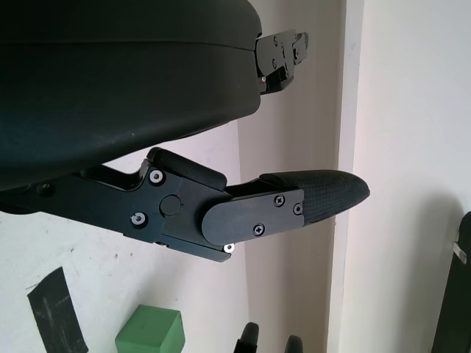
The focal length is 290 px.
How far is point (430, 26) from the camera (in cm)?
37.9
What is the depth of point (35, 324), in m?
0.176
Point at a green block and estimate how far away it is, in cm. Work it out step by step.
Location: (151, 333)
Edge pixels: (122, 328), (182, 328)
Size in pixels = 182 - 122 = 60 px
True size ≈ 5.4 cm
Depth = focal length × true size / size in pixels = 290 × 5.4 / 60 = 26.1 cm
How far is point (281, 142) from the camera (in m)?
0.501
